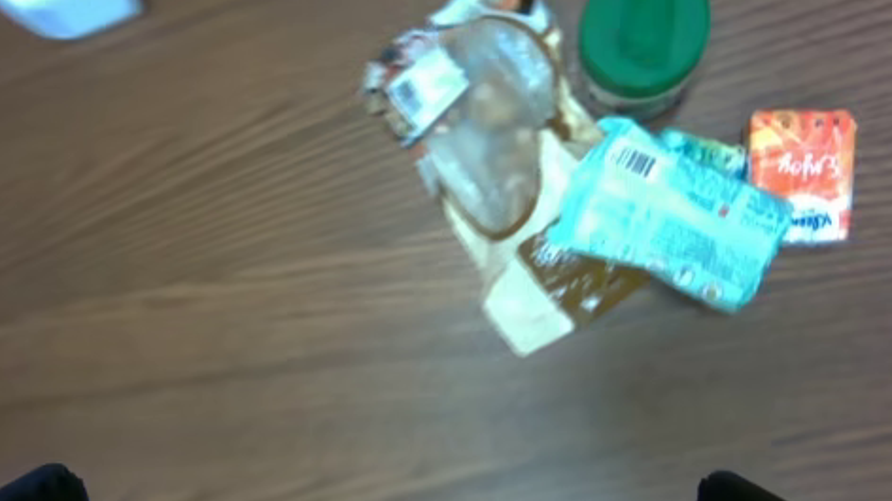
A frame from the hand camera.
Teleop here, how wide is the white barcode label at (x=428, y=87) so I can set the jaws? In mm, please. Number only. 49
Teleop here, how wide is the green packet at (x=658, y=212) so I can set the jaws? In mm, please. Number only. 62
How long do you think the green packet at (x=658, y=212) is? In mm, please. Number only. 117
